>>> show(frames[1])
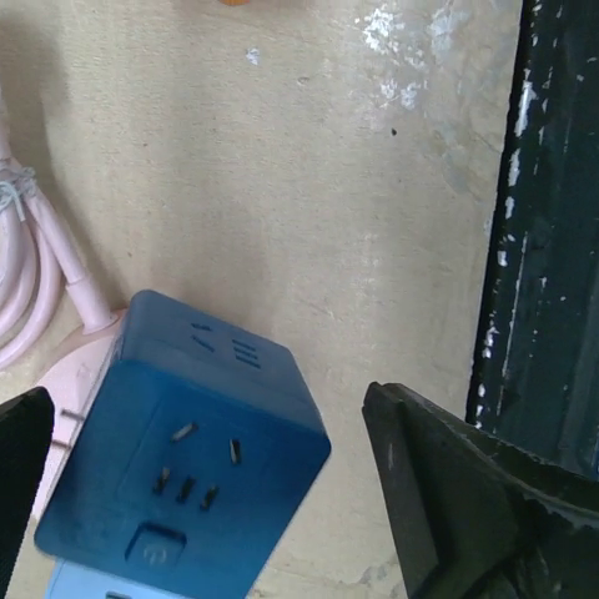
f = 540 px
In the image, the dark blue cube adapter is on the left.
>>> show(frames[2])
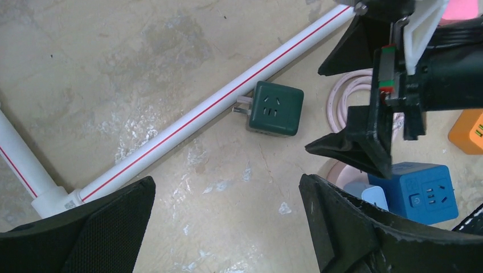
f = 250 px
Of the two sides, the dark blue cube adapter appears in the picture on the right.
